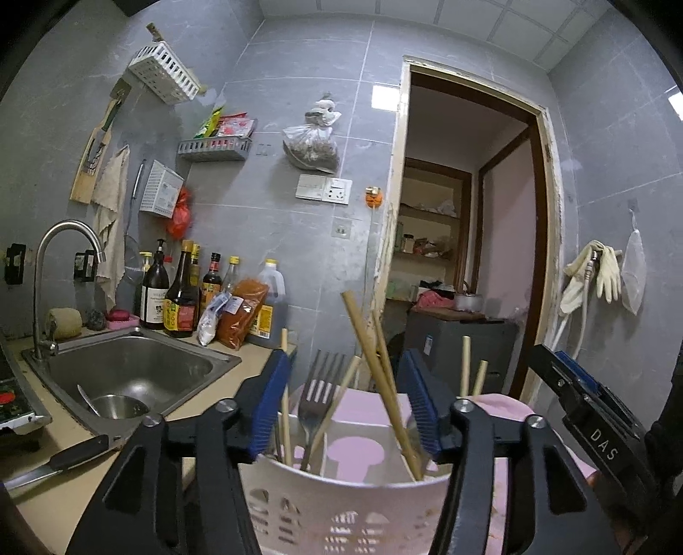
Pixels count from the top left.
Okay, how far behind the surface at (336,142) does the surface at (492,331) sit, in centimetres?
37.5cm.

Okay, how far behind the surface at (214,101) does the surface at (416,138) sit, in centimetres?
117.2cm.

Okay, how far behind the surface at (523,260) does the surface at (395,282) sit, in centimetres?
87.9cm.

What's the z-distance of the surface at (268,305) from the camera, in centimetres?
70.9cm.

How much is the distance from the surface at (336,142) to the surface at (523,260), in centimetres?
118.6cm.

